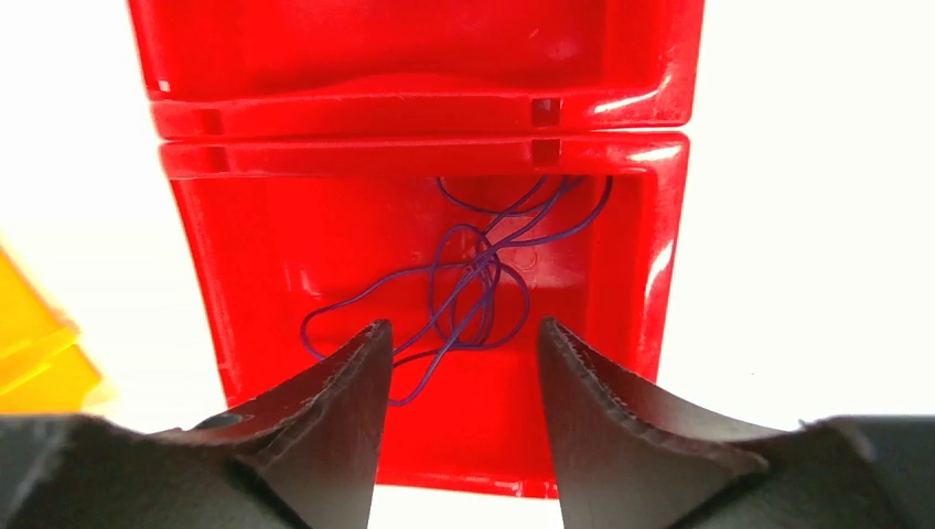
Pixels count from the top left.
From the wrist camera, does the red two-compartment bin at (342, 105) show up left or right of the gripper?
left
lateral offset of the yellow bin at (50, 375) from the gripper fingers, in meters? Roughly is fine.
0.21 m to the left
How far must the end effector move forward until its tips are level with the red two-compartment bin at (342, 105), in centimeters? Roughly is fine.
3 cm
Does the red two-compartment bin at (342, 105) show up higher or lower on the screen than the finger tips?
higher
